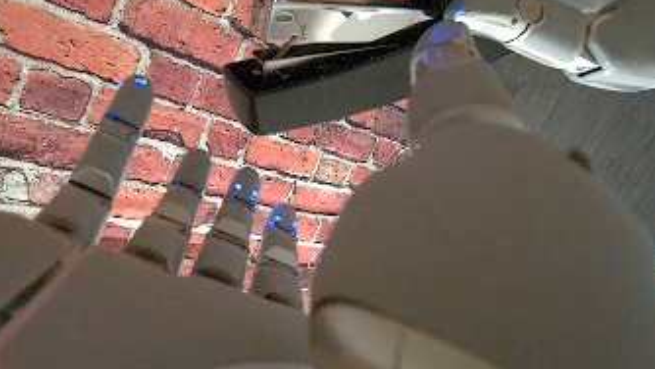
camera range to the point at (100, 18) ... 52.3 cm.
camera range to the point at (57, 120) ... 54.6 cm.
camera range to the point at (138, 18) ... 55.3 cm.
camera range to the point at (40, 163) ... 55.5 cm.
camera range to the point at (350, 126) ... 92.4 cm.
